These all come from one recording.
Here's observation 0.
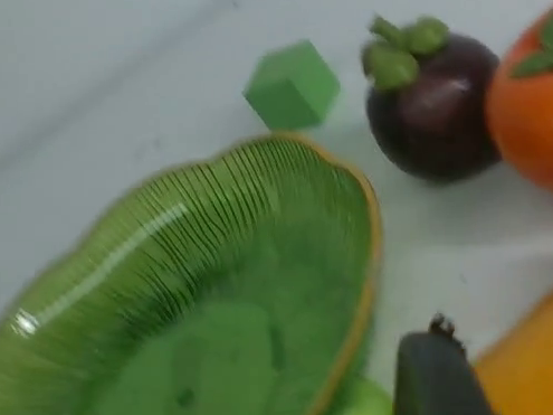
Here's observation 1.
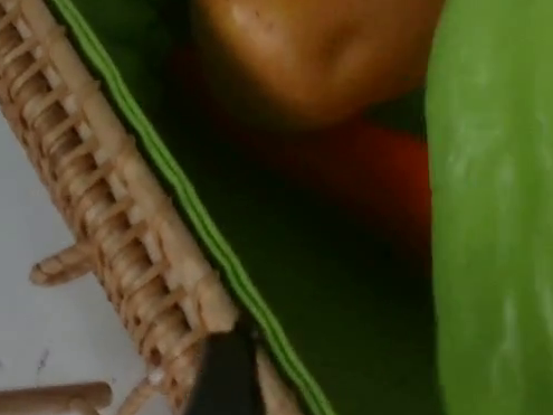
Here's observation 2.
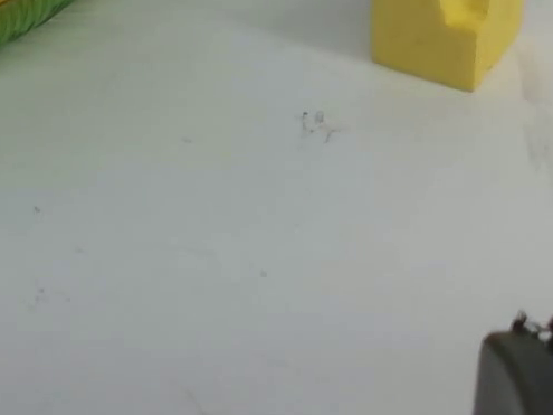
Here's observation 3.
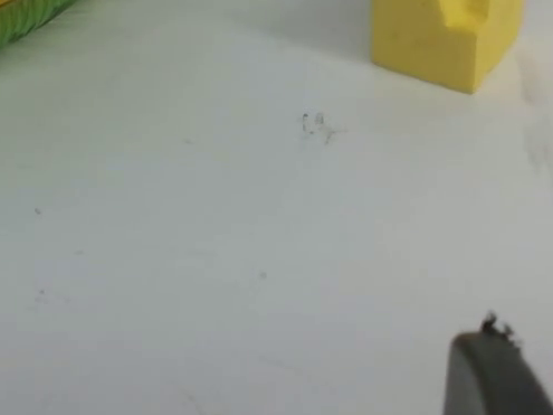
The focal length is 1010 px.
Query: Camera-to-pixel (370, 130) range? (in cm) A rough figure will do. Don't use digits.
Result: thirty-one centimetres
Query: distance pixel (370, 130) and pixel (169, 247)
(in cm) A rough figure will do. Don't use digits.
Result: seven centimetres
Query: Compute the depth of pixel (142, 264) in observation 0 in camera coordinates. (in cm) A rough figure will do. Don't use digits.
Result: fifty-three centimetres
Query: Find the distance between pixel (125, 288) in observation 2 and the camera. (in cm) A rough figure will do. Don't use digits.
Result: twenty-eight centimetres
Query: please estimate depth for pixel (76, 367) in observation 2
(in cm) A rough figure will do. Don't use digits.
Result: twenty-six centimetres
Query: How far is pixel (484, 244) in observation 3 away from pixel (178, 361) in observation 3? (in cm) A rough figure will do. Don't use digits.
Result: nine centimetres
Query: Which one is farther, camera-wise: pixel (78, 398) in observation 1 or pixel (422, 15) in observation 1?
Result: pixel (78, 398) in observation 1
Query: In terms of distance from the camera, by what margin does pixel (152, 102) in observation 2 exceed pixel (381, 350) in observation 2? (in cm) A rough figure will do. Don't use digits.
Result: seven centimetres
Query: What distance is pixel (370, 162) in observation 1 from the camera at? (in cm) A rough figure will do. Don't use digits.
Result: twenty-seven centimetres
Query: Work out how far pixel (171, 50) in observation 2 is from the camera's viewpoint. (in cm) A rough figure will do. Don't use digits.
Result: thirty-five centimetres
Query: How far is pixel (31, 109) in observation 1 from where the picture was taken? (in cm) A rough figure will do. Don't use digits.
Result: twenty-one centimetres
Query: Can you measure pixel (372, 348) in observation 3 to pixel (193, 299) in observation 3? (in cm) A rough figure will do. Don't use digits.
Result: five centimetres
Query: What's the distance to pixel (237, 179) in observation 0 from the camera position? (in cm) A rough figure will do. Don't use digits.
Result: fifty-one centimetres
